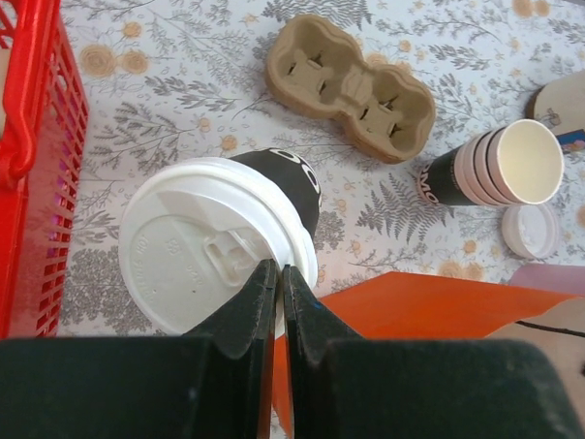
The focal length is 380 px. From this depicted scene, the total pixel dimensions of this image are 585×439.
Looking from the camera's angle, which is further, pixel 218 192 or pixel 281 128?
pixel 281 128

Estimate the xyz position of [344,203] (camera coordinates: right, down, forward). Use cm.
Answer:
(6.8, -2.0, 50.7)

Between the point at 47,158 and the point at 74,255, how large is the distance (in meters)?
0.17

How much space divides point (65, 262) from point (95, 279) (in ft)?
0.13

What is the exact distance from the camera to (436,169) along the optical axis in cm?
48.9

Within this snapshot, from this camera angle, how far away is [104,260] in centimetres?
42.1

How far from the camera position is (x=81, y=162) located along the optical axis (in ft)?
1.38

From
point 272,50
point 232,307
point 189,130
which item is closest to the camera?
point 232,307

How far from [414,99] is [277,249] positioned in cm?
40.5

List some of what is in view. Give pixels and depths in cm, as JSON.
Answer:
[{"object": "takeout coffee", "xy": [224, 239], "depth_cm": 14.6}, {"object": "cup carrier", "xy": [349, 86], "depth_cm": 44.7}]

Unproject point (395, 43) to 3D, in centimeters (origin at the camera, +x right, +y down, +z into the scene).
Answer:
(14.7, -25.1, 54.5)

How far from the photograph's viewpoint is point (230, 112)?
18.58 inches

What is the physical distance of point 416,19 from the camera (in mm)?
558

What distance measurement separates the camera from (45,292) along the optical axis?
1.047 ft

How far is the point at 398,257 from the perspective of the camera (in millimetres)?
524

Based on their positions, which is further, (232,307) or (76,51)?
(76,51)

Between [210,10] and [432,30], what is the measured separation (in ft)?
1.05

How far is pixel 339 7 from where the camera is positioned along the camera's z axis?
524mm
